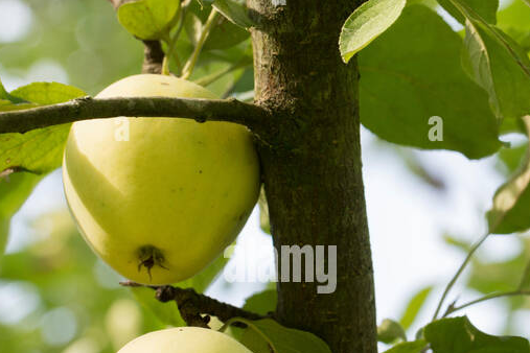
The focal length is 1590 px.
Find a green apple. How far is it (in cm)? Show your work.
Location: (158, 186)
Opposite edges: (68, 140), (243, 225)
Size in pixels = √((243 − 68)² + (225 − 140)²) = 195 px
Physical size ≈ 7.1 cm
Depth = focal length × physical size ÷ size in pixels = 1590 × 7.1 ÷ 195 = 57.9 cm
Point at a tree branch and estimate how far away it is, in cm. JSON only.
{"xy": [104, 110], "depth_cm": 52.7}
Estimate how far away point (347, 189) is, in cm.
60.7
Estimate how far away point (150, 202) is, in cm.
57.6
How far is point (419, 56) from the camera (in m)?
0.680
